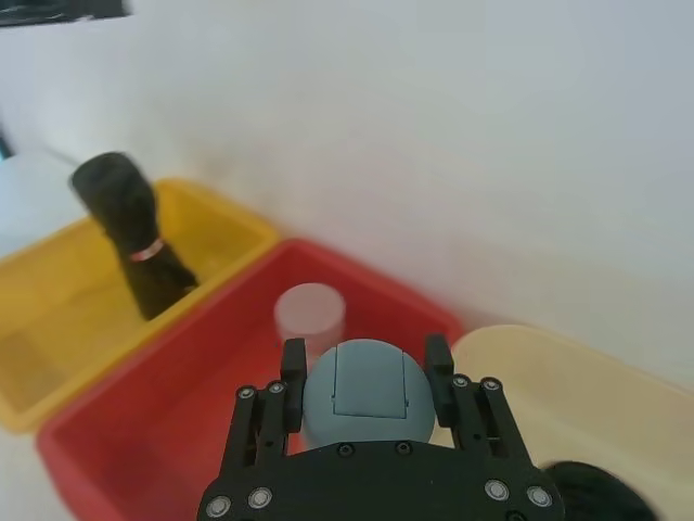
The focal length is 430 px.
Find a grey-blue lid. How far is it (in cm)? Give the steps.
Location: (365, 390)
Opposite edges: (304, 395), (431, 388)
Apparent size = √((431 − 304)² + (395 − 388)²) = 127 px
Physical size ≈ 4.6 cm
Distance = focal length × physical size ÷ apparent size = 430 × 4.6 ÷ 127 = 15.6 cm
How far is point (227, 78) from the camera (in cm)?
35.6
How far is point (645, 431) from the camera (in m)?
0.291
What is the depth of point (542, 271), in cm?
28.9
